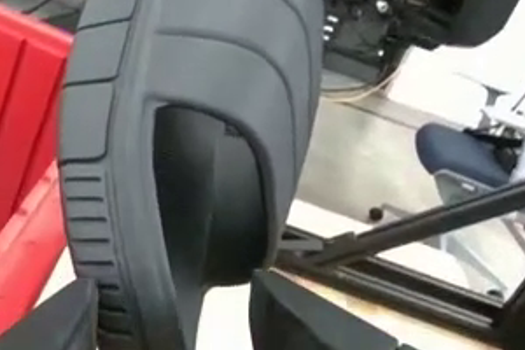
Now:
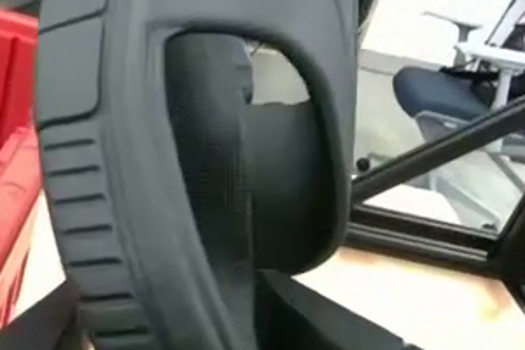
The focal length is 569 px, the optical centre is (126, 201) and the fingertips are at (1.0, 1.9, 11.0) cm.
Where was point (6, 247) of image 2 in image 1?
[52, 258]
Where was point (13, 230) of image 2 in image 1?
[58, 243]
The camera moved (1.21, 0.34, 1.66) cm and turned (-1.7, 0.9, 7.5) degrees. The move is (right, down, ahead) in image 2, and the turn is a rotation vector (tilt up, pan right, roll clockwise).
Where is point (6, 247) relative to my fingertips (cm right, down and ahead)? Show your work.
Same point in image 1: (52, 258)
Lens distortion: small
With the camera's turn undone = (52, 258) rotated by (1.7, -0.9, -7.5) degrees = (50, 251)
Shift in x = 50 − 6 = 44 px
Pixels from centre = 50 − 126 = -76 px
Depth = (focal length × move right − pixels from centre × move ahead) ÷ shift = (569 × 1.21 − (-76) × 1.66) ÷ 44 = (688.49 − (-126.16)) ÷ 44 = 814.65 ÷ 44 = 18.5 cm
Right of the camera = (x − centre x) × depth ÷ focal length = (6 − 126) × 18.5 ÷ 569 = -3.9 cm
Down from the camera = (y − centre y) × depth ÷ focal length = (247 − 201) × 18.5 ÷ 569 = 1.5 cm
From the fingertips = (right, down, depth) − fingertips = (-3.9, 1.5, 18.5) − (1.0, 1.9, 11.0) = (-4.9, -0.4, 7.5) cm
Between the fingers? no
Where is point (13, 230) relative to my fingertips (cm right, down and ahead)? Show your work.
Same point in image 1: (58, 243)
Lens distortion: small
With the camera's turn undone = (58, 243) rotated by (1.7, -0.9, -7.5) degrees = (54, 235)
Shift in x = 54 − 13 = 41 px
Pixels from centre = 54 − 126 = -72 px
Depth = (focal length × move right − pixels from centre × move ahead) ÷ shift = (569 × 1.21 − (-72) × 1.66) ÷ 41 = (688.49 − (-119.52)) ÷ 41 = 808.01 ÷ 41 = 19.7 cm
Right of the camera = (x − centre x) × depth ÷ focal length = (13 − 126) × 19.7 ÷ 569 = -3.9 cm
Down from the camera = (y − centre y) × depth ÷ focal length = (230 − 201) × 19.7 ÷ 569 = 1.0 cm
From the fingertips = (right, down, depth) − fingertips = (-3.9, 1.0, 19.7) − (1.0, 1.9, 11.0) = (-4.9, -0.9, 8.7) cm
Between the fingers? no
